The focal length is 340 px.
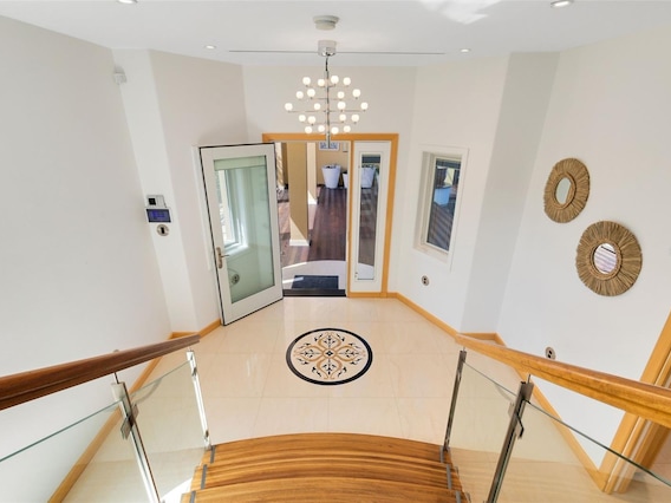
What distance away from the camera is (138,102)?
305cm

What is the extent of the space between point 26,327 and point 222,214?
2271 mm

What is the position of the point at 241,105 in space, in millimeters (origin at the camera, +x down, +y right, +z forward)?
(-1659, -1071, 3898)

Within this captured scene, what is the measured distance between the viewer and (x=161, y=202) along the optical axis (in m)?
3.41

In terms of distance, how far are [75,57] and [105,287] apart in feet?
5.74

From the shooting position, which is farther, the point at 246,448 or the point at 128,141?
the point at 128,141

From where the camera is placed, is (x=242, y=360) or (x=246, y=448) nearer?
(x=246, y=448)

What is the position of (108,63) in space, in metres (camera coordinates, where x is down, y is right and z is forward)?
(-1.56, -1.89, 2.84)

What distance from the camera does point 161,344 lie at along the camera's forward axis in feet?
5.42

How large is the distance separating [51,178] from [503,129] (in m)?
3.62

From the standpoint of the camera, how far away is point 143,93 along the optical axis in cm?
303

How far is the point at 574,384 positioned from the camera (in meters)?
1.13

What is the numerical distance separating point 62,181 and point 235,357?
7.52 ft

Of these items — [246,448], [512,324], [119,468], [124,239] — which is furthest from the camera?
[512,324]

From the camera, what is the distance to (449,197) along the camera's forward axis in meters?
4.02

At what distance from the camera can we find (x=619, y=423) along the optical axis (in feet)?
7.44

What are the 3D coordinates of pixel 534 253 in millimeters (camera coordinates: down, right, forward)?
(17, 1914, 3323)

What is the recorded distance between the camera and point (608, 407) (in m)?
2.36

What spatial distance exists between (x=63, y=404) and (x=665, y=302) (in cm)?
386

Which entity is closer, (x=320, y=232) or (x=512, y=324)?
(x=512, y=324)

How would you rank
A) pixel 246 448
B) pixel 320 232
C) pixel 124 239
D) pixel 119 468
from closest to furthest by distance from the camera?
pixel 119 468
pixel 246 448
pixel 124 239
pixel 320 232

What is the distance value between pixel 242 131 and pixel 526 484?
399 centimetres

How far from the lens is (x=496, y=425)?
1797 mm
